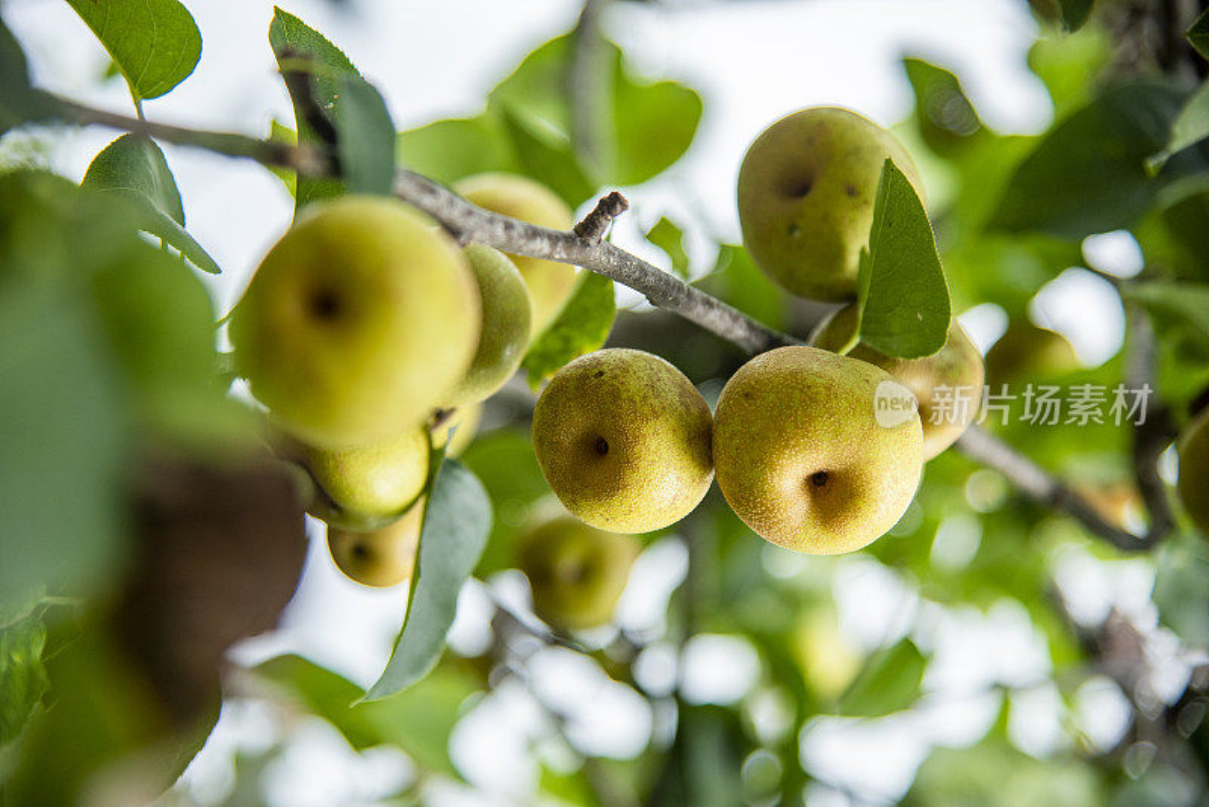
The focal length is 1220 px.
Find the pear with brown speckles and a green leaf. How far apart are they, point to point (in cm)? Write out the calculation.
Pear with brown speckles: at (816, 449), depth ≈ 35.6 cm
Green leaf: at (437, 575), depth ≈ 39.1 cm
Difference in the image plane ≈ 12.3 cm
Depth difference = 39.1 − 35.6 = 3.5 cm
Distance = √(difference in the image plane² + depth difference²) = √(12.3² + 3.5²) = 12.8 cm
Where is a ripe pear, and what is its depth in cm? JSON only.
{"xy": [357, 321], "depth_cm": 27.7}
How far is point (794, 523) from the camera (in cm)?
36.7
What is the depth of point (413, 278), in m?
0.278
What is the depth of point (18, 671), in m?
0.322
